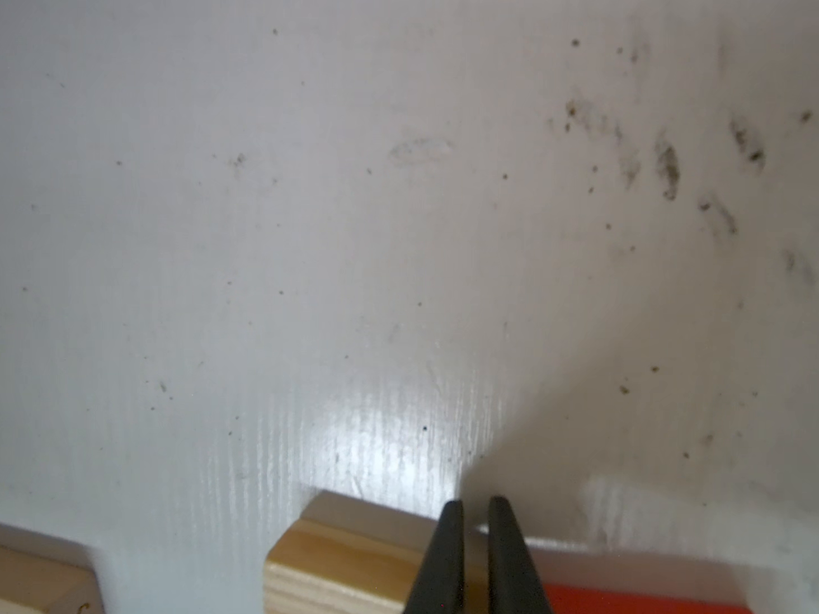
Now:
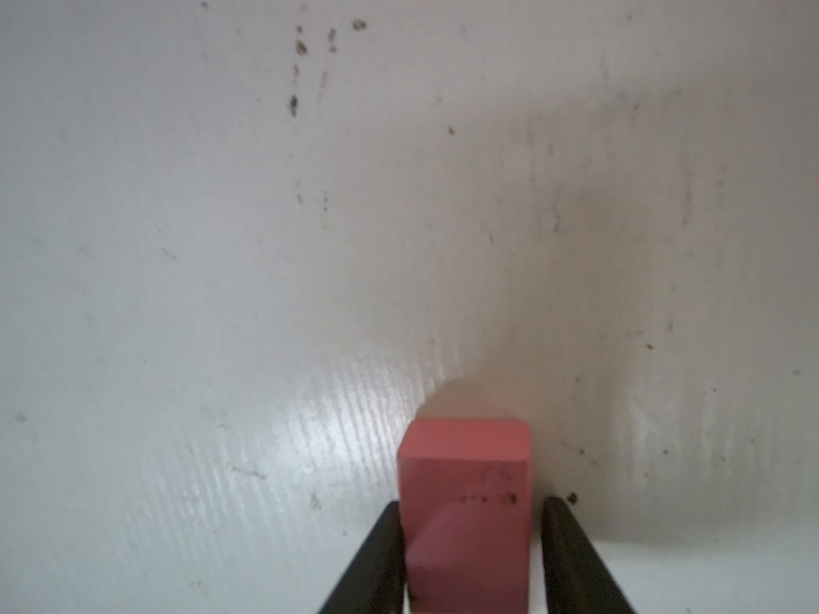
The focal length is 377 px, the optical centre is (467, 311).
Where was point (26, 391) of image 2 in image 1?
out of view
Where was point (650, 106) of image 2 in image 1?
out of view
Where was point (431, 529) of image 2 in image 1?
moved
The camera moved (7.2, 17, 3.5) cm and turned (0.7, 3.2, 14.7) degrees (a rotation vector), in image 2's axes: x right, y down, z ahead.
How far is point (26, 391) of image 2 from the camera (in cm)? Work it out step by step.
Same point in image 1: out of view, so can't triangulate
Estimated depth ≈ 10.5 cm
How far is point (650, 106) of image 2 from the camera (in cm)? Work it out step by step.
Same point in image 1: out of view, so can't triangulate
Estimated depth ≈ 8.1 cm
